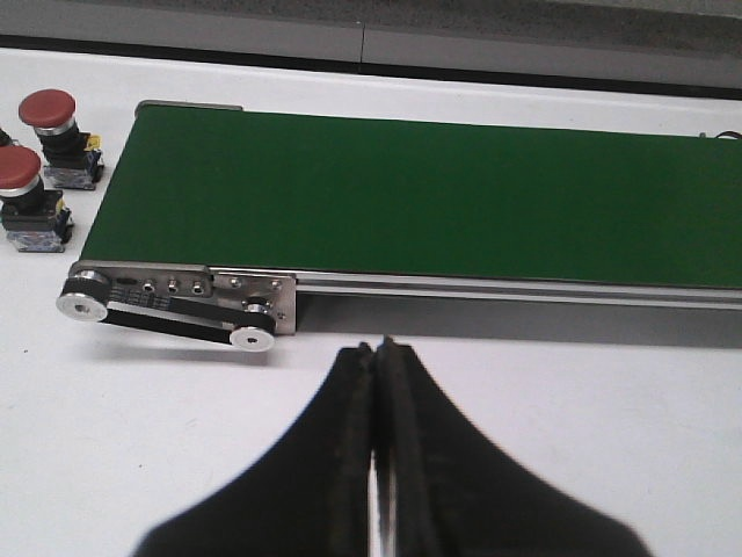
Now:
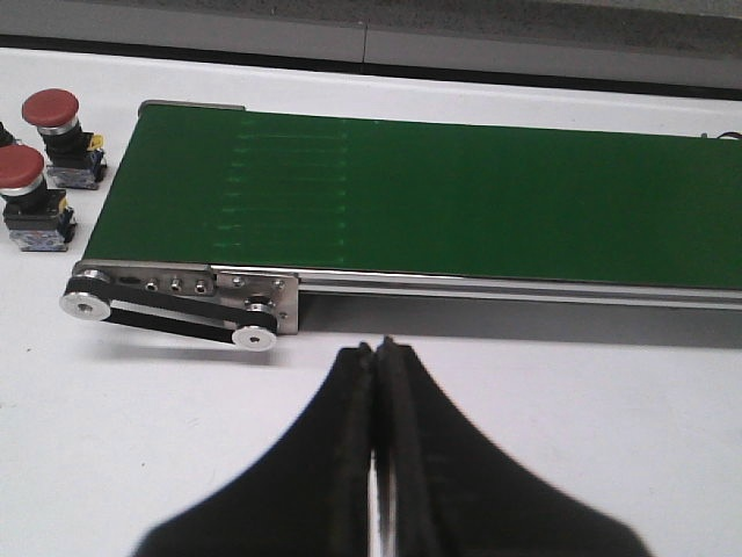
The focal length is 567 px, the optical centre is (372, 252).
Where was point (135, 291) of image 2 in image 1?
[131, 292]
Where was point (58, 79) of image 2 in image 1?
[55, 79]
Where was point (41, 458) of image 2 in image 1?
[38, 460]
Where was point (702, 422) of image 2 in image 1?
[700, 423]
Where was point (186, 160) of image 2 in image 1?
[183, 161]
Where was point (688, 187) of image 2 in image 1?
[686, 187]
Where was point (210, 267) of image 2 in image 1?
[207, 268]
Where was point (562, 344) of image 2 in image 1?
[561, 344]
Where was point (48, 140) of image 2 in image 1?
[44, 141]
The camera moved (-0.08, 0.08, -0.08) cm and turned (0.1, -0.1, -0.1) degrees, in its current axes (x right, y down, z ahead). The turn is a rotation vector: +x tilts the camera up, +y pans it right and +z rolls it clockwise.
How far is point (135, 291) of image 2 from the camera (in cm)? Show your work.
In image 1: (131, 292)
Lens distortion: small
Corrected for the turn = (131, 292) rotated by (-0.1, 0.1, 0.1) degrees = (132, 293)
Parallax in x = 132 − 135 = -3 px, too small to triangulate
Estimated depth ≈ 33.1 cm
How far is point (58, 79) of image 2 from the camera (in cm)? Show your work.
In image 1: (55, 79)
Lens distortion: small
Corrected for the turn = (55, 79) rotated by (-0.1, 0.1, 0.1) degrees = (57, 80)
Parallax in x = 57 − 58 = -1 px, too small to triangulate
Estimated depth ≈ 54.7 cm
